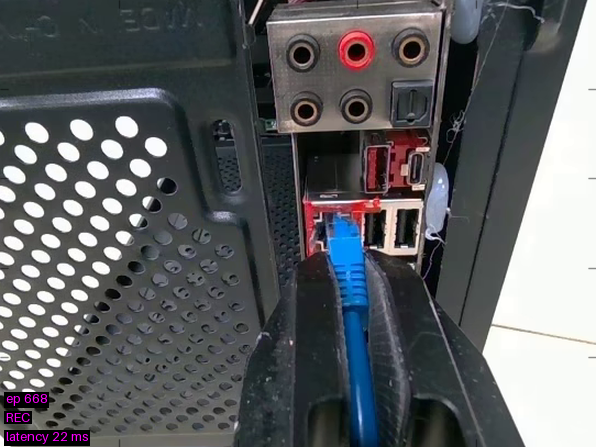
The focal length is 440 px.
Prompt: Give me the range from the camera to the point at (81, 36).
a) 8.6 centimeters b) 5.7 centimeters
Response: a)

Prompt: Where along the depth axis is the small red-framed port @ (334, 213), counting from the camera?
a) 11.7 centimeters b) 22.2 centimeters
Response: a)

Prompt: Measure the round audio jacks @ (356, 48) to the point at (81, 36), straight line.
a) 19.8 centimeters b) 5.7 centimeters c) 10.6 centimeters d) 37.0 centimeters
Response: b)

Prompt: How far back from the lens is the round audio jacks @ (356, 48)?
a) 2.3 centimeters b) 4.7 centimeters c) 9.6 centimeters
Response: c)

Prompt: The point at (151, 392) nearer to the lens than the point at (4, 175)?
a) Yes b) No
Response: b)

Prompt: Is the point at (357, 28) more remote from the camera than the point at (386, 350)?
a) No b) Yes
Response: b)

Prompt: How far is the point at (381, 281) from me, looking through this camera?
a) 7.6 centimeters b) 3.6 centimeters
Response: a)

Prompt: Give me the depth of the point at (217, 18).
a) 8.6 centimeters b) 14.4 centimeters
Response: a)

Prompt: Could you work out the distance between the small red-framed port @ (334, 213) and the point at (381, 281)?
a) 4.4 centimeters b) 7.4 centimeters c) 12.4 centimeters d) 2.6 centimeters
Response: a)

